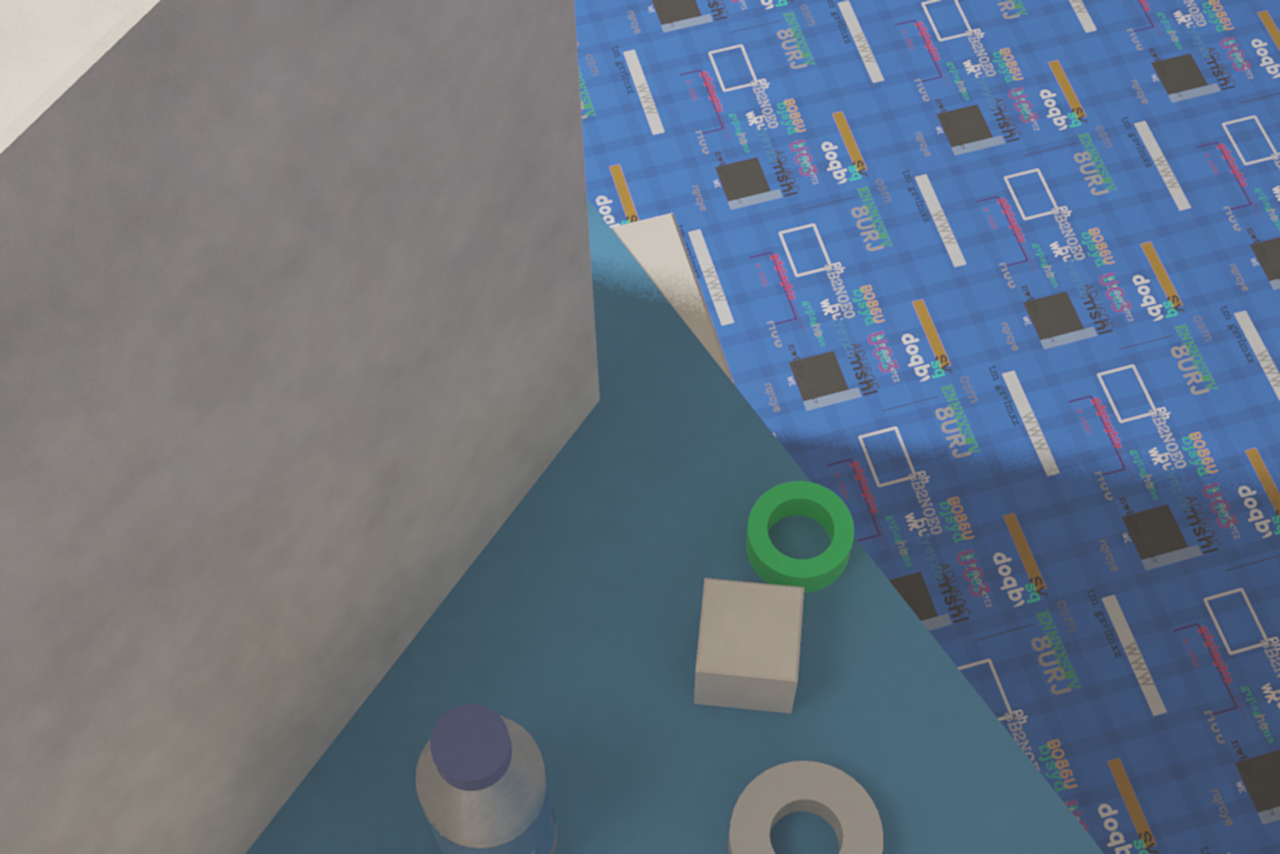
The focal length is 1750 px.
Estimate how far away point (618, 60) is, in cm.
198.7
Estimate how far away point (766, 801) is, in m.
0.765
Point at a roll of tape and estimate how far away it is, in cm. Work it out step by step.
Location: (807, 506)
Endpoints: (748, 522), (850, 548)
Apparent size = sqrt((850 - 748)^2 + (548 - 522)^2) = 105 px
True size ≈ 4.9 cm
Distance = focal length * true size / apparent size = 1750 * 4.9 / 105 = 81.7 cm
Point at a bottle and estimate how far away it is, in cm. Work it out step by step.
Location: (485, 786)
Endpoints: (416, 779), (546, 779)
Apparent size = 546 - 416 = 130 px
True size ≈ 5.1 cm
Distance = focal length * true size / apparent size = 1750 * 5.1 / 130 = 68.7 cm
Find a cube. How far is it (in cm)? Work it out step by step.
Location: (749, 645)
Endpoints: (743, 708), (755, 583)
Apparent size = sqrt((755 - 743)^2 + (708 - 583)^2) = 126 px
True size ≈ 5.9 cm
Distance = focal length * true size / apparent size = 1750 * 5.9 / 126 = 81.9 cm
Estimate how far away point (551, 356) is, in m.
0.790
